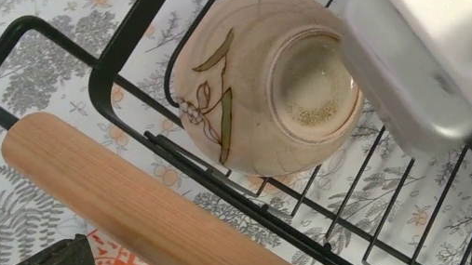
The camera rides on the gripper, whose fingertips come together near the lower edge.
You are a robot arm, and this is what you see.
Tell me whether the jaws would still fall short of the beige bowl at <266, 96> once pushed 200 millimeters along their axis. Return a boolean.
False
